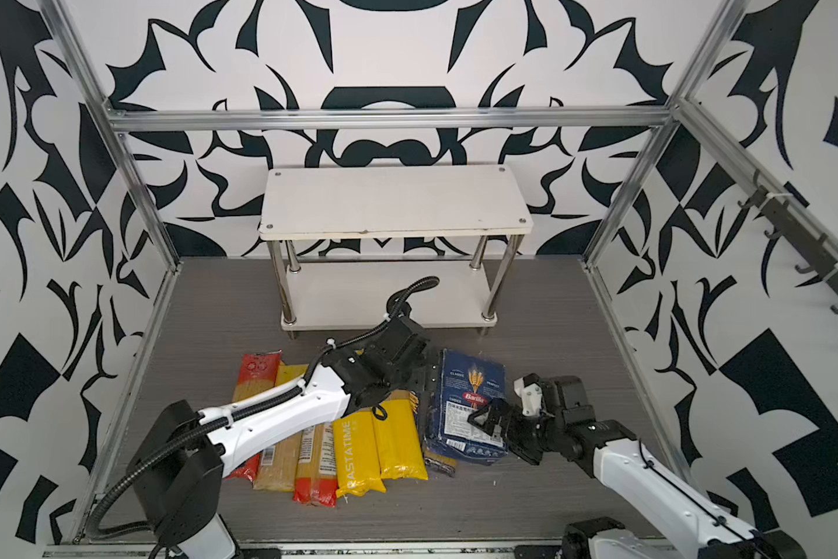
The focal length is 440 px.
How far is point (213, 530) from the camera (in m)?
0.567
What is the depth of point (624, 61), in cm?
87.9
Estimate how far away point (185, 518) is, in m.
0.452
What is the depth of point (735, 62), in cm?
80.8
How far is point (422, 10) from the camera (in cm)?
80.0
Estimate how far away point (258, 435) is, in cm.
47.0
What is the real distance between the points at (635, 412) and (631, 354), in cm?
18.9
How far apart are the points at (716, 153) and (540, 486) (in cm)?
69.3
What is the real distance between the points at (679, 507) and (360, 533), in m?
0.508
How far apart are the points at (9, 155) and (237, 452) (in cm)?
63.2
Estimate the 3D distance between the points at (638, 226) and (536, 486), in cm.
67.9
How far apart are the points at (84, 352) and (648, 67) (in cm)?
127.7
